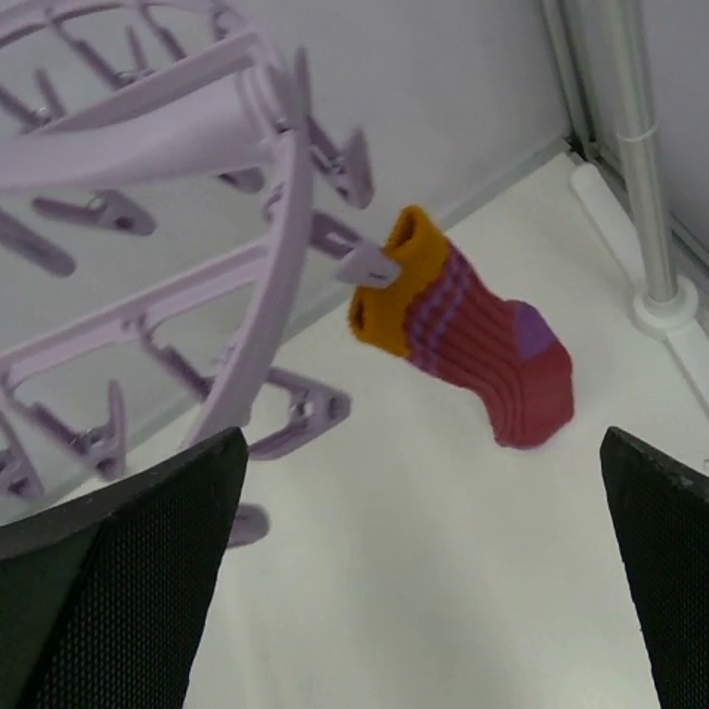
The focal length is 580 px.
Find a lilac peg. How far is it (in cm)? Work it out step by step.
Location: (365, 269)
Edges: (335, 275), (361, 236)
Size in the image = √((361 − 335)² + (275 − 236)²) = 47 px
Physical size ≈ 2.0 cm
Distance = focal length × physical size ÷ size in the image = 580 × 2.0 ÷ 47 = 24.7 cm
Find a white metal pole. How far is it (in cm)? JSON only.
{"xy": [635, 133], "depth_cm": 32.3}
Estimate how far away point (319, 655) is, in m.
0.55
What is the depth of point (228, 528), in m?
0.14
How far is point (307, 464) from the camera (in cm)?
63.4
